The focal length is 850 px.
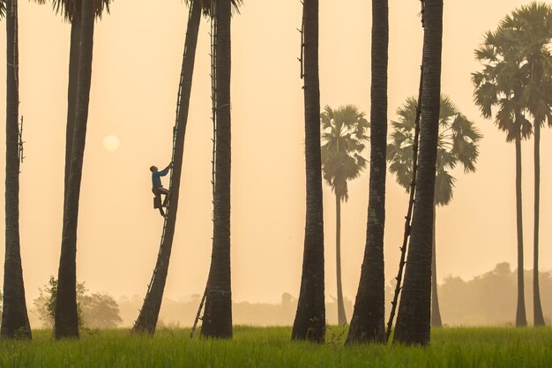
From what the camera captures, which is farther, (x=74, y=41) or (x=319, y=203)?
(x=74, y=41)

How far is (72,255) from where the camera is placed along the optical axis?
884 inches

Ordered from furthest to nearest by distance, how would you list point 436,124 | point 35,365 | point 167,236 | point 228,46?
point 167,236 → point 228,46 → point 436,124 → point 35,365

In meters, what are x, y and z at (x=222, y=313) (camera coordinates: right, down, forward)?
(-1.31, 3.19, 20.91)

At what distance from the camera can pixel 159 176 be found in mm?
27016

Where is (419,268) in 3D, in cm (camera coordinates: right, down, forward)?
(294, 174, 1742)

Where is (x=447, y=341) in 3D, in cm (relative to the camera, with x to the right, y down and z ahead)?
(450, 414, 2228)

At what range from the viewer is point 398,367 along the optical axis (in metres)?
12.2

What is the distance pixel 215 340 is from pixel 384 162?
5537 millimetres

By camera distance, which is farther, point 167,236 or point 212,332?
point 167,236

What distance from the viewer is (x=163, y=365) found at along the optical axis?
12.7 metres

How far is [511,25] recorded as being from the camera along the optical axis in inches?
1940

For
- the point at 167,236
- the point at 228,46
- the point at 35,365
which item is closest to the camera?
the point at 35,365

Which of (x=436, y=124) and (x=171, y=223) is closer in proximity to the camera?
(x=436, y=124)

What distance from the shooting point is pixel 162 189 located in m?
26.9

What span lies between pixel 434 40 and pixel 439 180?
3353 centimetres

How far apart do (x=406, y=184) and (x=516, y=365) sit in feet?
136

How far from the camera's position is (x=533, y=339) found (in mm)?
21875

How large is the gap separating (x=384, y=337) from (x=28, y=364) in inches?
309

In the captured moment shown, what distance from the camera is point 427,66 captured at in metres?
18.3

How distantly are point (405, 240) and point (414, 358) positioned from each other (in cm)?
477

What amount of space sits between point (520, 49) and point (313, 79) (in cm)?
3093

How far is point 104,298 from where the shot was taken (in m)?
69.5
